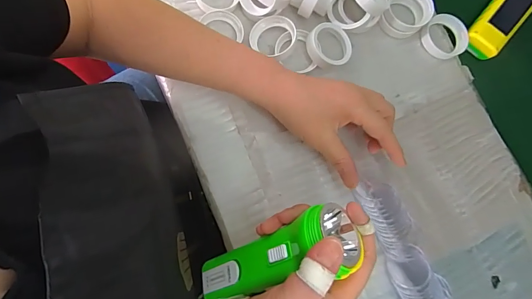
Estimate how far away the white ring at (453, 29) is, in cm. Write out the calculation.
Opposite edges: (420, 36), (468, 36)
True size ≈ 5.8 cm
Apparent size = 468 - 420 = 48 px
Focal length ≈ 350 px
Depth = focal length * true size / apparent size = 350 * 5.8 / 48 = 42.3 cm
